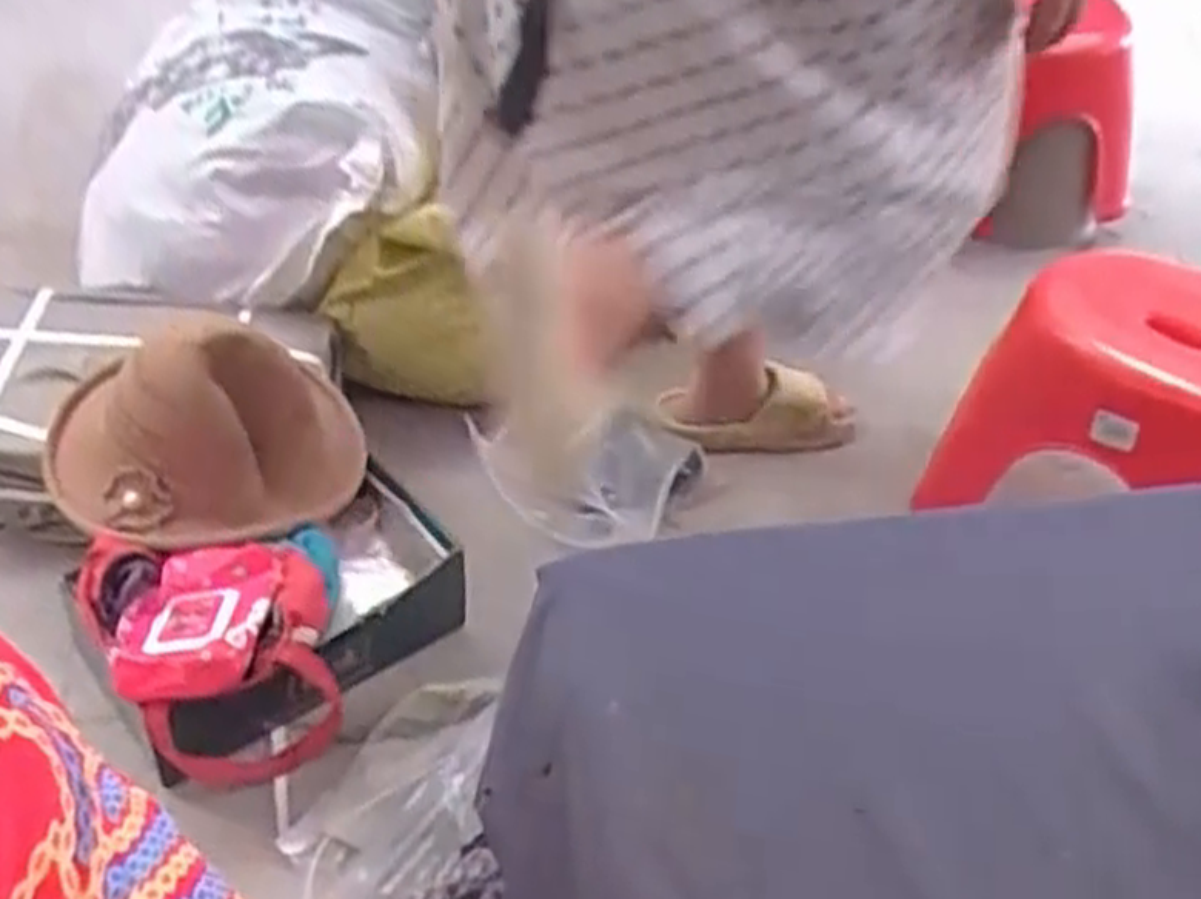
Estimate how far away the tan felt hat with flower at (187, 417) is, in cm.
110.7
